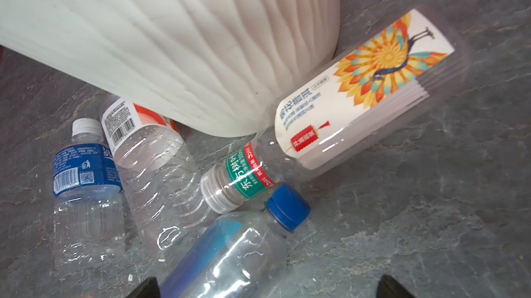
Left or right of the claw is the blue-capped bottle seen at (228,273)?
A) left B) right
A
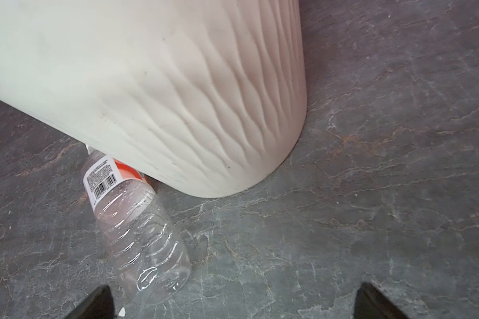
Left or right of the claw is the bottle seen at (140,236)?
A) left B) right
A
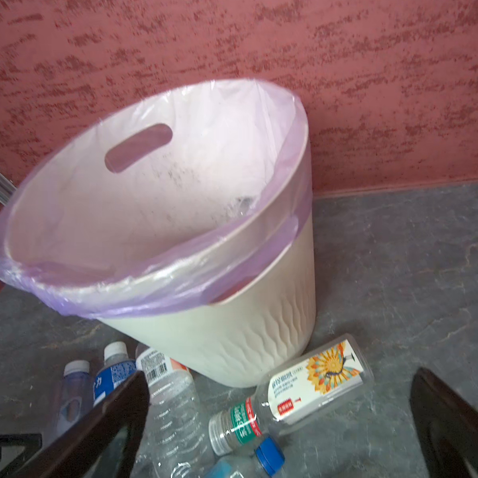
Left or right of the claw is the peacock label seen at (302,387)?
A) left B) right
B
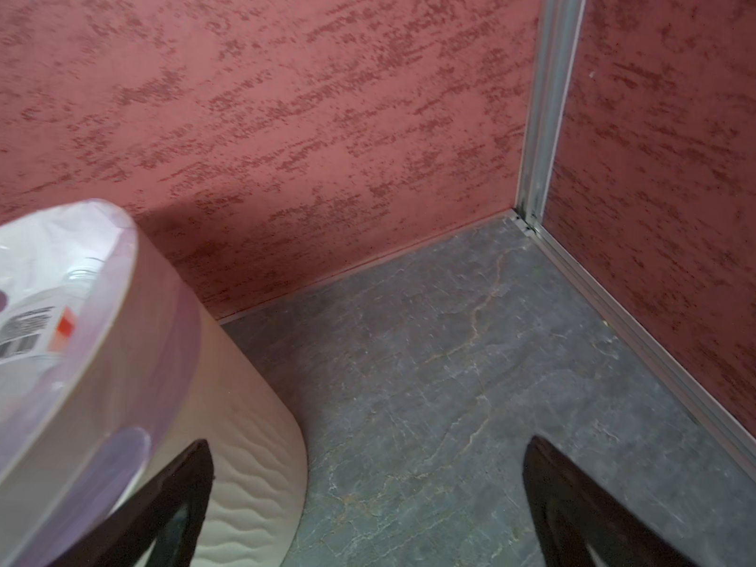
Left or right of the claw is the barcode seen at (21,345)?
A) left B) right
A
